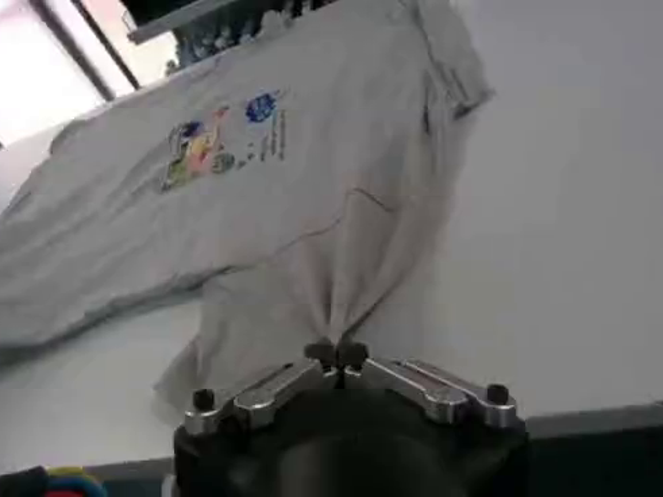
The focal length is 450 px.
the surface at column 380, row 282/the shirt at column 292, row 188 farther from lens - the shirt at column 292, row 188
